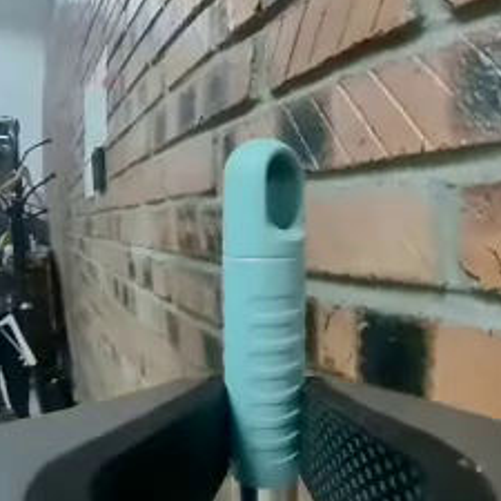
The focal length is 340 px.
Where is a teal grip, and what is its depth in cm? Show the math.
Location: (263, 201)
Edge pixels: (223, 313), (303, 313)
Apparent size = 303 − 223 = 80 px
Actual size ≈ 2.3 cm
Depth = focal length × actual size ÷ apparent size = 340 × 2.3 ÷ 80 = 9.8 cm
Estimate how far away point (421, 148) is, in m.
0.142
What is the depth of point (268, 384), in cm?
9.4
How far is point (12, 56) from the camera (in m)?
4.547
